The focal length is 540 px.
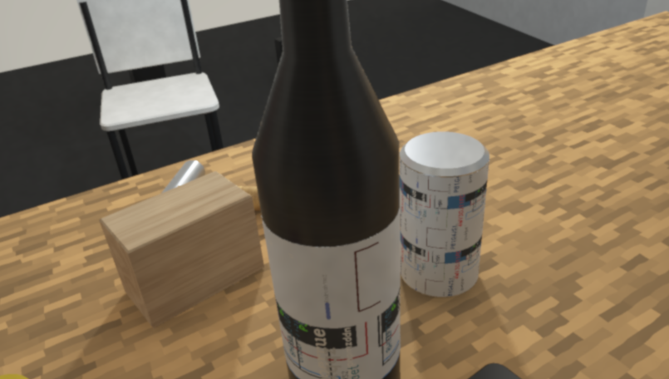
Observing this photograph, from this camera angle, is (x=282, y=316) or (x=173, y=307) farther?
(x=173, y=307)

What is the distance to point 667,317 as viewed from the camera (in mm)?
407

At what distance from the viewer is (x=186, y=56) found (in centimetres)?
234.4

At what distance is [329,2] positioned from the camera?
227mm

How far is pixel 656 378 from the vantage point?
1.187 ft

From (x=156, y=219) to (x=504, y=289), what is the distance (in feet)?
0.939

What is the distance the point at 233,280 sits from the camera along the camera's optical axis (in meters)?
0.468

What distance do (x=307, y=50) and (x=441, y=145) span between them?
0.642 ft

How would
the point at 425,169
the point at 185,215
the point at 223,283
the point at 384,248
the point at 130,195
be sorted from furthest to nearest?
the point at 130,195, the point at 223,283, the point at 185,215, the point at 425,169, the point at 384,248

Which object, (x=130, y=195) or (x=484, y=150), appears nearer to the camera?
(x=484, y=150)

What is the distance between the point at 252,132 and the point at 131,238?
254.9cm

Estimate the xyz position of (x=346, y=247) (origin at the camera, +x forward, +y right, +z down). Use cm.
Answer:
(26.6, 0.6, 2.8)

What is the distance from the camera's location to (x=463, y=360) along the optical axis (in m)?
0.386

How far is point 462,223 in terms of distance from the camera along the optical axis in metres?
0.397

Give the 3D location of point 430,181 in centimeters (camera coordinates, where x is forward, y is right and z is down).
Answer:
(38.1, 6.8, -0.6)

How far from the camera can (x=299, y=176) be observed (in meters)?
0.247

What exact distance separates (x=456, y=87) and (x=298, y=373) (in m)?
0.592
